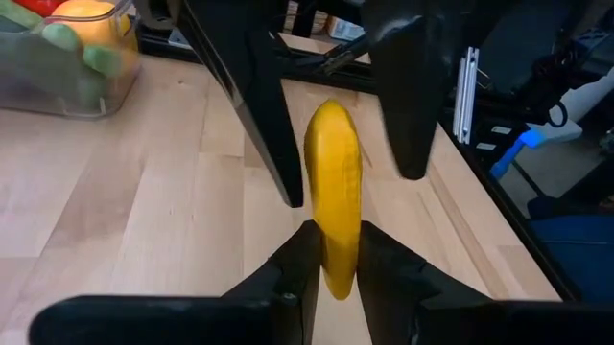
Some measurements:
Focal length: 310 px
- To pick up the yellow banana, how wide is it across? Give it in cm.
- 1.6 cm
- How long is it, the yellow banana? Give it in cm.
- 6.4 cm
